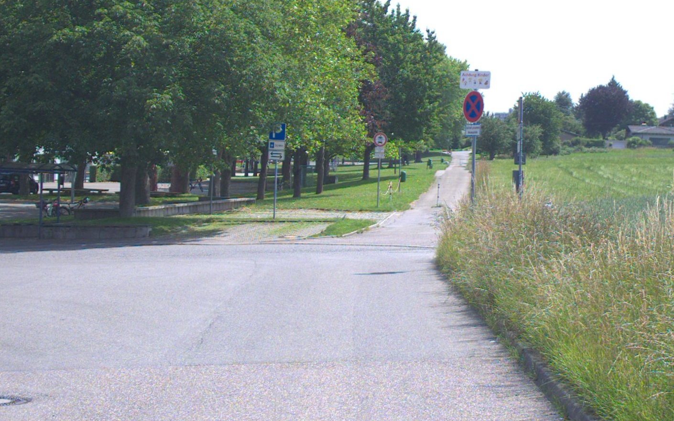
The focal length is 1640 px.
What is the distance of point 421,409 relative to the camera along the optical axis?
38.7ft

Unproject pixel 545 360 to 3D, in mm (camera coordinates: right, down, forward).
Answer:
(1764, 1256, 13801)

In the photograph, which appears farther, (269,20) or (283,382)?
(269,20)

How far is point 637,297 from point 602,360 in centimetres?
46

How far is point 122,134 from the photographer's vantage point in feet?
166

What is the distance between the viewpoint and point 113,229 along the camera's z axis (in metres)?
52.4

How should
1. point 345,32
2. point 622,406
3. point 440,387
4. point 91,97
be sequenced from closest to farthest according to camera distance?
point 622,406 < point 440,387 < point 91,97 < point 345,32

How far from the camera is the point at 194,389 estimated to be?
13.2m

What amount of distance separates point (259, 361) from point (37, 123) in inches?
1422

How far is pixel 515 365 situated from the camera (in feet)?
47.8

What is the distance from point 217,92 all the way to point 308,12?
1412 centimetres

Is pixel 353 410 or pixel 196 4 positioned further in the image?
pixel 196 4

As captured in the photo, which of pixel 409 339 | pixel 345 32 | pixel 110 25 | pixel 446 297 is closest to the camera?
pixel 409 339

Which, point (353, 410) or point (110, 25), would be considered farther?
point (110, 25)

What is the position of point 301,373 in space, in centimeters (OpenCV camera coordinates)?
(-31, 142, 1429)

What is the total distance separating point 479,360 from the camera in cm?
1501

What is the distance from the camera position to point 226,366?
15.0m

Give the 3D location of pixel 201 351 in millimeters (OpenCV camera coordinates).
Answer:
(-1379, 1426, 16687)

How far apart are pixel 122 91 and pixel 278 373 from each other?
1438 inches

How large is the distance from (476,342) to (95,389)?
15.3ft

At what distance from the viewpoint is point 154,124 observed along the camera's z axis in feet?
163

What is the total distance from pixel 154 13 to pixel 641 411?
139 ft

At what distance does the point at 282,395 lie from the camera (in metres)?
12.7
